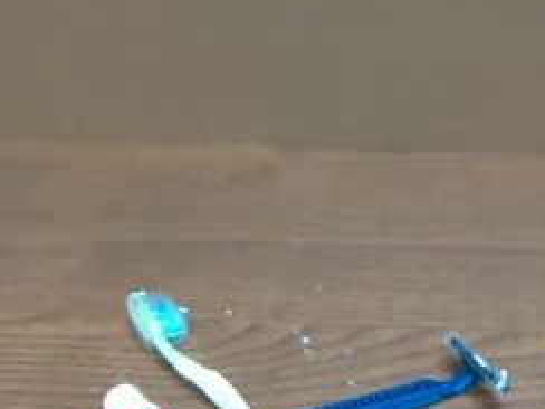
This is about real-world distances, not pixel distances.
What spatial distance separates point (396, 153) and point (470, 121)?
6.7cm

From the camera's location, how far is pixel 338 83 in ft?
1.96

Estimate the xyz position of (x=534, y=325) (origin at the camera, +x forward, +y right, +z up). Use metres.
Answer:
(0.395, 0.148, -0.068)

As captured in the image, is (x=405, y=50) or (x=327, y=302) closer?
(x=327, y=302)

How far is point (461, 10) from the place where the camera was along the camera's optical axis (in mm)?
557

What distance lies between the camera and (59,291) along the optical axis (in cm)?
43.5

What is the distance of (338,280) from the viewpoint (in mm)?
439

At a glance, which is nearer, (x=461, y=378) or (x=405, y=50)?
(x=461, y=378)

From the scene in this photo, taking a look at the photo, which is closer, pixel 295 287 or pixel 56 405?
pixel 56 405

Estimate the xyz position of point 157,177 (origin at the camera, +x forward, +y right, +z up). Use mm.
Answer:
(572, -88, 20)

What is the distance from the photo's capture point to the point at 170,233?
493 mm

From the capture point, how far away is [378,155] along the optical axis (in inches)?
23.70

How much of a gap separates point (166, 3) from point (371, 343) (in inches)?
12.98

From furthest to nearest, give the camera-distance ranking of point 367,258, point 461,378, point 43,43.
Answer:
point 43,43 > point 367,258 > point 461,378

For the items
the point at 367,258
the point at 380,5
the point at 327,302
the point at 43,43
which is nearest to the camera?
the point at 327,302

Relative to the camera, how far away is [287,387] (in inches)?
14.01

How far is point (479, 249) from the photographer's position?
468 millimetres

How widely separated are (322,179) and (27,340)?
0.26 meters

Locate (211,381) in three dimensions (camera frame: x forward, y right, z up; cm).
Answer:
(34.7, -2.9, -8.5)

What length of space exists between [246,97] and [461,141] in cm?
18.5

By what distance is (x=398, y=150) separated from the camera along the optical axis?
61.1cm

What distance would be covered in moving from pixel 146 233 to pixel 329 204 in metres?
0.13

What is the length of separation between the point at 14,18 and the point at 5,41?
21mm
